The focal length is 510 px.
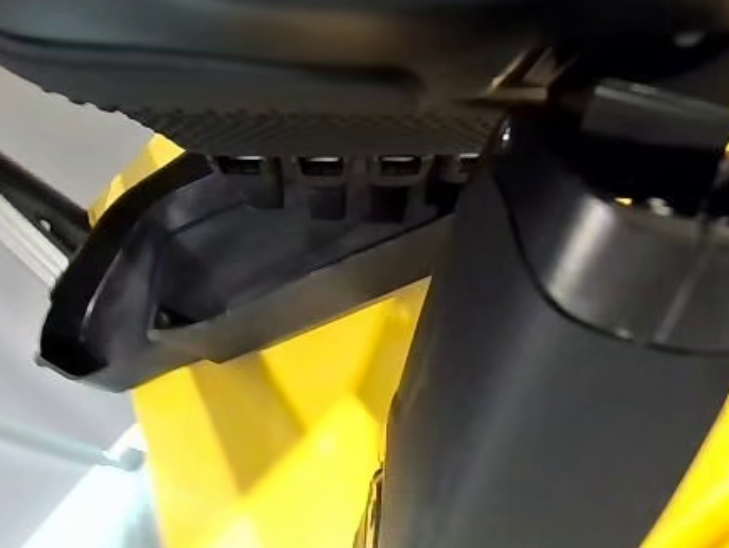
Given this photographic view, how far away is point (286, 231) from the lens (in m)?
0.195

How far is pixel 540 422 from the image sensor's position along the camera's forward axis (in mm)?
70

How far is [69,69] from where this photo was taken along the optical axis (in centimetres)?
5.9

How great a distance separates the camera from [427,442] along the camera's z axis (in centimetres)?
8.2

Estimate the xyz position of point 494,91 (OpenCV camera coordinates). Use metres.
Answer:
(0.016, -0.022, 0.062)

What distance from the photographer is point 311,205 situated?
0.117m

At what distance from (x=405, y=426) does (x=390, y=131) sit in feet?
0.159

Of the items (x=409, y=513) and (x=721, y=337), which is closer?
(x=721, y=337)

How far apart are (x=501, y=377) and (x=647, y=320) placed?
0.063 feet

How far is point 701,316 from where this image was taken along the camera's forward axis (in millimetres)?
61

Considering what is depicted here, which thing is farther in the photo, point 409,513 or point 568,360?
point 409,513

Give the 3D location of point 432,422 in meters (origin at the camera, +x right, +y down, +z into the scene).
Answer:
(0.011, 0.024, 0.081)

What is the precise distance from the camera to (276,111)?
0.070 m

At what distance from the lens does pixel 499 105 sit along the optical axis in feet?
0.214

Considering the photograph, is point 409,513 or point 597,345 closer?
point 597,345

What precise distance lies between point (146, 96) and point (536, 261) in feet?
0.175

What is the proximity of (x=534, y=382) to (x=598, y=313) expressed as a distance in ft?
0.040

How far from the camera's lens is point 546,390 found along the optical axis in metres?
0.067

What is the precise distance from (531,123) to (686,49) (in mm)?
18

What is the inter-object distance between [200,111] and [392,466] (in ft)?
0.223

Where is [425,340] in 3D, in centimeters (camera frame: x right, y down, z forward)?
(1.0, 1.1, 8.2)
